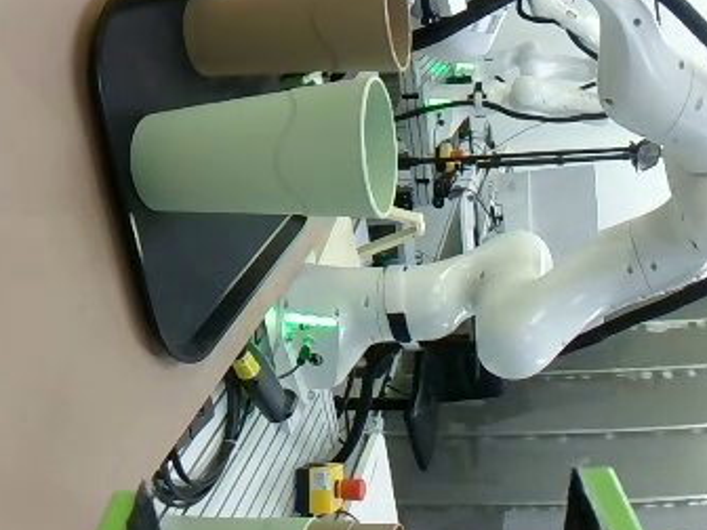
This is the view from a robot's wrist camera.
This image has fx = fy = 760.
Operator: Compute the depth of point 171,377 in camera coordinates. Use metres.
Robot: 0.519 m
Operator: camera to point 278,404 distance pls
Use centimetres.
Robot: 97.2 cm
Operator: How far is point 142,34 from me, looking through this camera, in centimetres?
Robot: 48.0 cm
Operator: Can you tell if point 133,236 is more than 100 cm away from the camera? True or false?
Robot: False
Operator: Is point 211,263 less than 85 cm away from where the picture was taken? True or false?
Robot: True
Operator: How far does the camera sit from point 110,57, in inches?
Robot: 17.5 in
